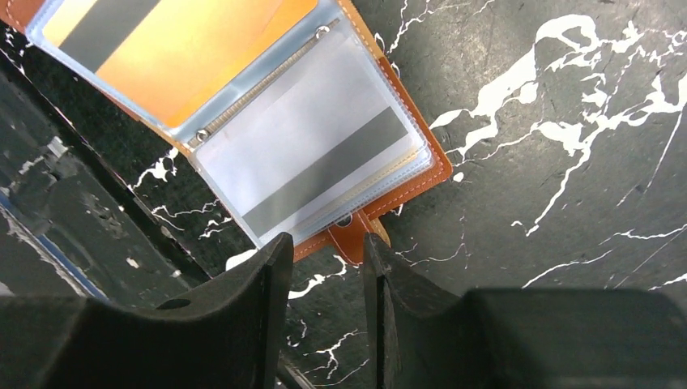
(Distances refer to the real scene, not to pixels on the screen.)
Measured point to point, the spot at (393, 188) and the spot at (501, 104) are six centimetres apart.
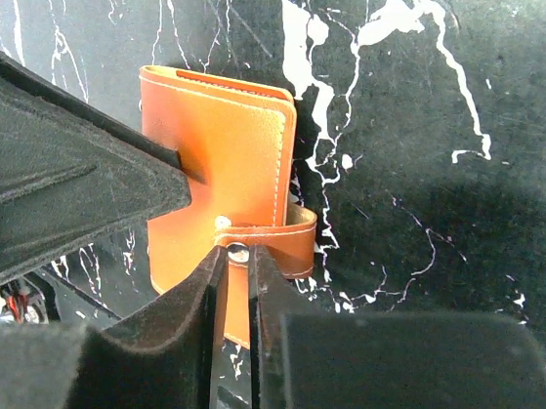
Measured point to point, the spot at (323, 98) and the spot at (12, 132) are ten centimetres apart.
